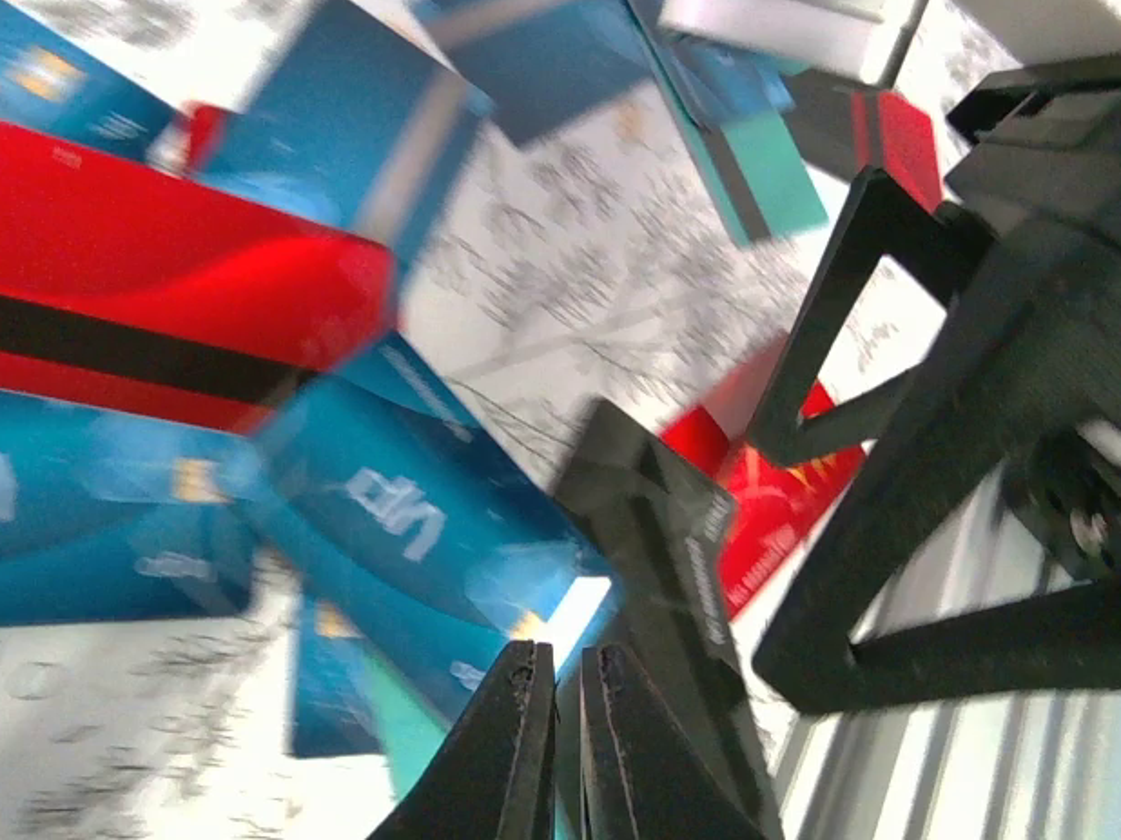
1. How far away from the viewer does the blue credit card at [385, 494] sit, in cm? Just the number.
17.2
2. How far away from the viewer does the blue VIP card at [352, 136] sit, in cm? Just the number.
19.9
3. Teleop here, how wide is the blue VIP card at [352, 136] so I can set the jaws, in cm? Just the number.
5.2
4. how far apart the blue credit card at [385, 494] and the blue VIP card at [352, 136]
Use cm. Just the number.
9.3
